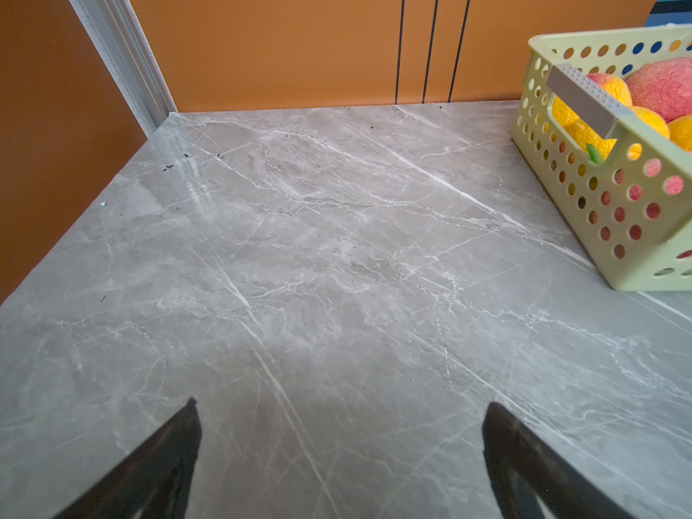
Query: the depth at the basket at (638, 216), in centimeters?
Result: The basket at (638, 216) has a depth from the camera of 16.4 centimetres.
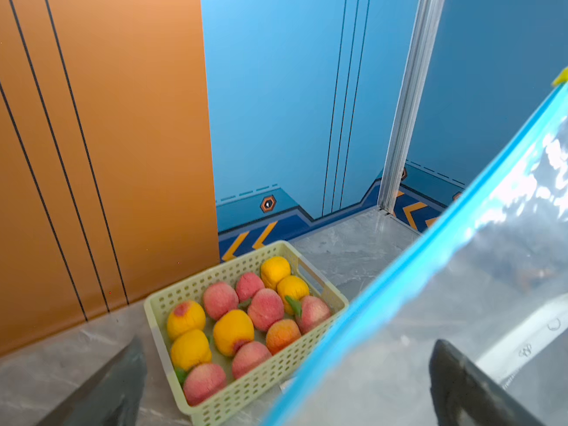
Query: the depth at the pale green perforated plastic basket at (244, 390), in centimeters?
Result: The pale green perforated plastic basket at (244, 390) has a depth from the camera of 43.2 centimetres.
